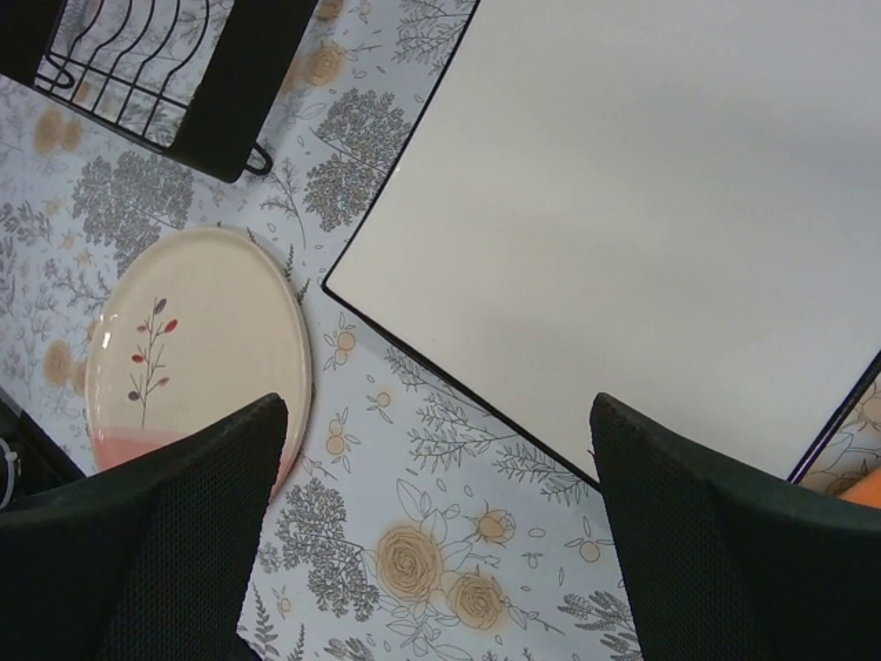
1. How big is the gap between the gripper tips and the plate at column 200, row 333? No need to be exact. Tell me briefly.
0.27 metres.
